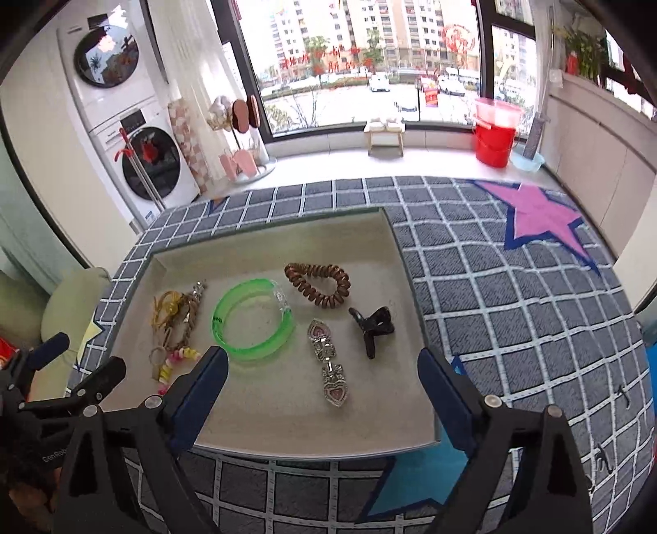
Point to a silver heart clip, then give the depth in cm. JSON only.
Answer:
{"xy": [329, 362], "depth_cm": 17.8}

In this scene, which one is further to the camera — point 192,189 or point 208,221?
point 192,189

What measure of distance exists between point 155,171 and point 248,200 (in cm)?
137.8

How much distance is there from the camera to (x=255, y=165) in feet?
5.22

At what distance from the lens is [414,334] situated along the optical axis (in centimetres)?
17.3

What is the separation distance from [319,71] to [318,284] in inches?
72.77

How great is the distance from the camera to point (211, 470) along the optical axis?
0.447 ft

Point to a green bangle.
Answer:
(253,321)

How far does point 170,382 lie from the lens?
18.5 cm

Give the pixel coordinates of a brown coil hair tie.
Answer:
(318,284)

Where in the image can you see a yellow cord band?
[168, 306]

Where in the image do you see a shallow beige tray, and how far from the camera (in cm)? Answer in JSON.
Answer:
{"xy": [394, 263], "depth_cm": 21.1}

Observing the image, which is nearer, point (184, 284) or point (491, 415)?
point (491, 415)

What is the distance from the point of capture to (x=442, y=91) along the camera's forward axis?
4.170ft

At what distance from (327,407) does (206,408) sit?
3.99 inches

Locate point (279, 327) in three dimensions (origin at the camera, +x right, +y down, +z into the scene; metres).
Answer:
(-0.032, 0.036, 0.191)

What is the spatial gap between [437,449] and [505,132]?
1794 mm

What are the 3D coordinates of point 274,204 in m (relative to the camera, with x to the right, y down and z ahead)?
(-0.066, -0.105, 0.336)

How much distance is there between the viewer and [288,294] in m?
0.23

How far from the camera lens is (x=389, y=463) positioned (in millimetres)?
127

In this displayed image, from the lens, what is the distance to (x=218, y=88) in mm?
1297

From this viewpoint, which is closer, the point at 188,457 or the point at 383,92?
the point at 188,457
